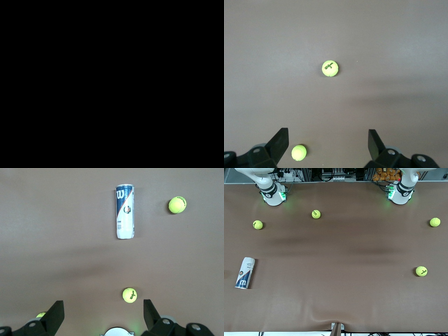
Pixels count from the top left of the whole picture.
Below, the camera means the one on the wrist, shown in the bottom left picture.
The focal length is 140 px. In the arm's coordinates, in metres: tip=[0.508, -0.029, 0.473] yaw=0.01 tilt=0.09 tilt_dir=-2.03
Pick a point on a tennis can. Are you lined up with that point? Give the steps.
Tennis can: at (125, 211)
Where the gripper would land: (113, 245)
Gap right in the image ≈ 0.049 m
Gap up in the image ≈ 0.146 m
Image right, in the arm's axes = (cos(yaw), sin(yaw)) = (cos(0.01), sin(0.01)) = (1.000, 0.010)
Image up, in the arm's axes = (-sin(yaw), cos(yaw)) = (-0.010, 1.000)
Move = gap right * image right + gap up * image up = 0.049 * (1.000, 0.010) + 0.146 * (-0.010, 1.000) = (0.048, 0.146) m
Goal = tip + move = (0.508, -0.029) + (0.048, 0.146) = (0.556, 0.117) m
Length of the move = sqrt(0.048^2 + 0.146^2) = 0.154 m
Lined up (within 0.02 m)? 0.154 >= 0.02, so no
